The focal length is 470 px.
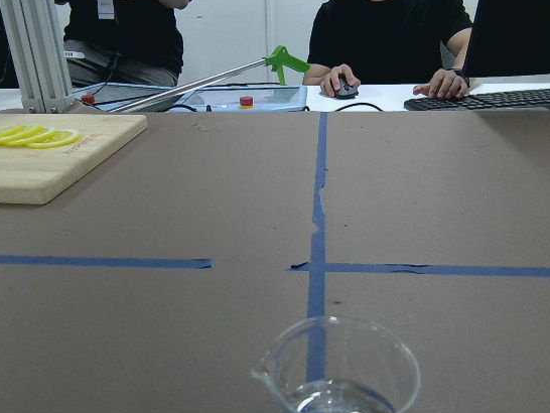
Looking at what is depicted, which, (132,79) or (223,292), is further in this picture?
(132,79)

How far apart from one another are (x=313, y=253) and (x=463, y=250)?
105 mm

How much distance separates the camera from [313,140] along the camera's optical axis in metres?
0.55

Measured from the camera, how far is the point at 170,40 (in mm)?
1699

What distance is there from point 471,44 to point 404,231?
17.54 inches

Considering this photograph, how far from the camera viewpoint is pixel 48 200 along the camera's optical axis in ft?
1.35

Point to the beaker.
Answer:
[338, 390]

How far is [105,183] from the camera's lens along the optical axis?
451mm

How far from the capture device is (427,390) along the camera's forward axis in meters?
0.22

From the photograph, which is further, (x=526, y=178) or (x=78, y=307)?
(x=526, y=178)

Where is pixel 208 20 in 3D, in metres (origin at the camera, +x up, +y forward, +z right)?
(0.972, 2.421, -0.350)

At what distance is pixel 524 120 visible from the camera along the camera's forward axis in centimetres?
60.7

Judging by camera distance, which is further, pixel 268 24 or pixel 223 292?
pixel 268 24

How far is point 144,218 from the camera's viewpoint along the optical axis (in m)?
0.38

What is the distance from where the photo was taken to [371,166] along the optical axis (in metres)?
0.47

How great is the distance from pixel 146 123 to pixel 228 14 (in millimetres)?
2002

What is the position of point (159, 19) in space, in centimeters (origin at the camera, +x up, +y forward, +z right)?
(66.4, 164.6, -40.9)

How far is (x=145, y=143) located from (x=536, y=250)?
42.7 cm
